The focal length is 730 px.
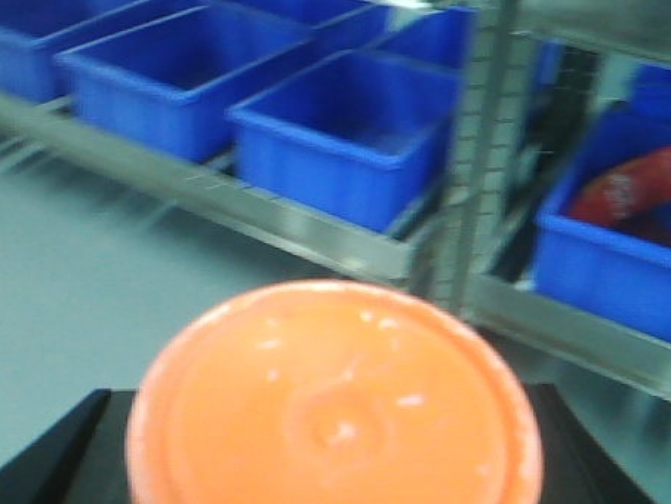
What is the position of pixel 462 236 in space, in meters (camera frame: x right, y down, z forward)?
(0.219, -0.027, 1.271)

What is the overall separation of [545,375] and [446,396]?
5.153ft

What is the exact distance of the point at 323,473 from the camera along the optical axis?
0.288 ft

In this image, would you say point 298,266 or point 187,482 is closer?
point 187,482

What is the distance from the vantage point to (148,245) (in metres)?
1.898

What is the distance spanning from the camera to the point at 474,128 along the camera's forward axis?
115.9cm

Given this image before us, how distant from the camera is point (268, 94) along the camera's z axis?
1.384m

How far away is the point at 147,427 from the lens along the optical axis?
91 millimetres

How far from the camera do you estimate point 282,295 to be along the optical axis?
10.7 centimetres

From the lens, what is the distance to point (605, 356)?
46.74 inches

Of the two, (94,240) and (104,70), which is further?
(94,240)

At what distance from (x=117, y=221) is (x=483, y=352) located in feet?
6.432

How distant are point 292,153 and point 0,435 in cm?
81.4

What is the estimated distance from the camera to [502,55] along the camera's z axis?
103.5 centimetres

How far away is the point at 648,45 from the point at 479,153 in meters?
0.350

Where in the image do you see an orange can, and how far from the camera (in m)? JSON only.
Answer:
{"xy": [332, 438], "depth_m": 0.091}

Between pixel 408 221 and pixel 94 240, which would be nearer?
pixel 408 221

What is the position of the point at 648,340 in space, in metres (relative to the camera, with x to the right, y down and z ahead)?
(0.470, 0.132, 1.140)
